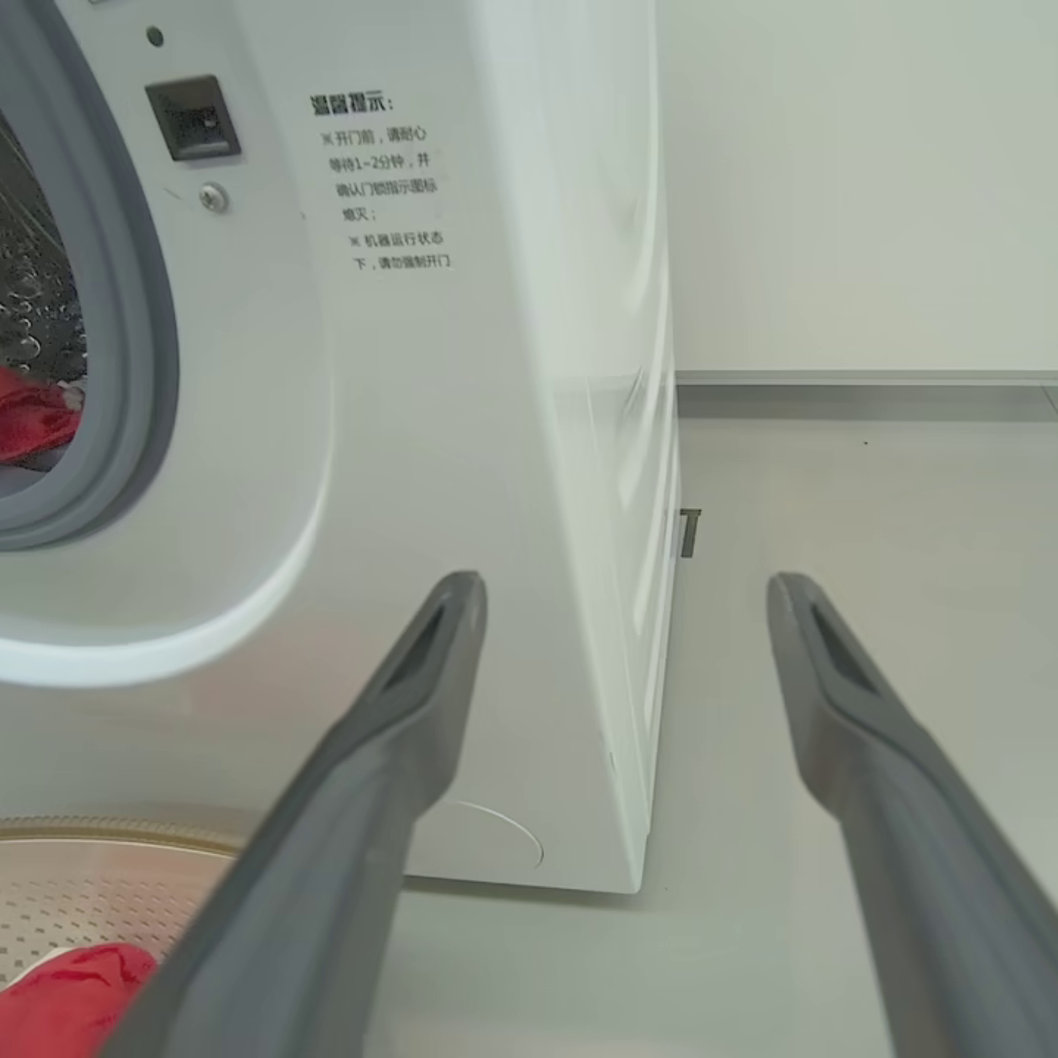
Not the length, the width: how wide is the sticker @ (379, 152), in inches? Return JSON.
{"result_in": 1.2}
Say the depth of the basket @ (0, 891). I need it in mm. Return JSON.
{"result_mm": 389}
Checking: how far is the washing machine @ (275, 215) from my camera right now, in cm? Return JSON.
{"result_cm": 20.4}
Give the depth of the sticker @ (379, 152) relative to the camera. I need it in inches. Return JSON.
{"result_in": 6.9}
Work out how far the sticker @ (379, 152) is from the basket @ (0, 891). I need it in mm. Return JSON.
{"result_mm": 460}
